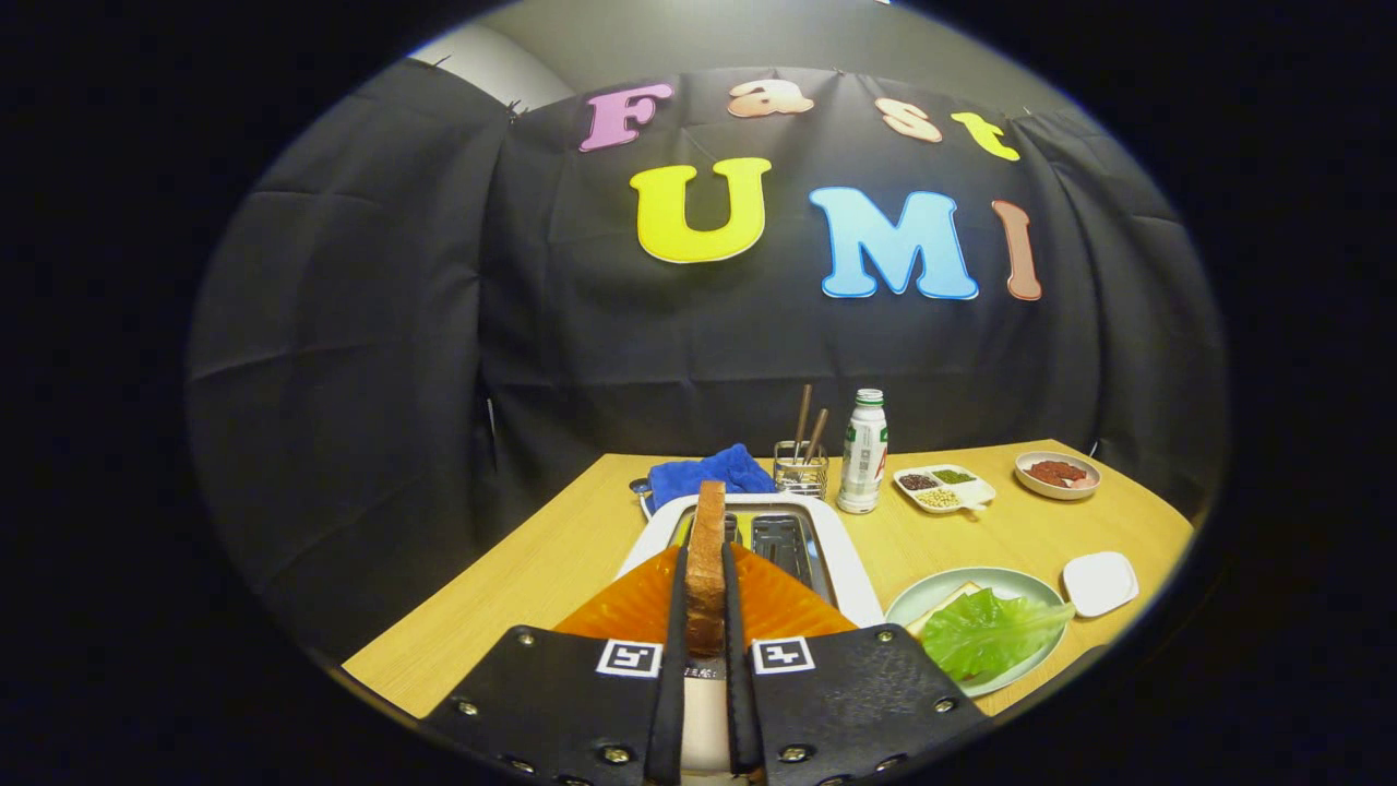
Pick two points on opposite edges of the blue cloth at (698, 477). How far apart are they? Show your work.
True size ≈ 16.6 cm
Edge pixels: (650, 486), (760, 466)
Apparent size = √((760 - 650)² + (486 - 466)²) = 112 px
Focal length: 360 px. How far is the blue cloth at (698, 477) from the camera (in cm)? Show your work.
Depth = focal length × true size / apparent size = 360 × 16.6 / 112 = 53.4 cm
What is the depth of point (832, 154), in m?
0.581
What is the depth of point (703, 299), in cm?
69.9
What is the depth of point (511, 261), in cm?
73.4
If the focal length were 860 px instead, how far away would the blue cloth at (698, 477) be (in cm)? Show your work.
Depth = focal length × true size / apparent size = 860 × 16.6 / 112 = 127.5 cm
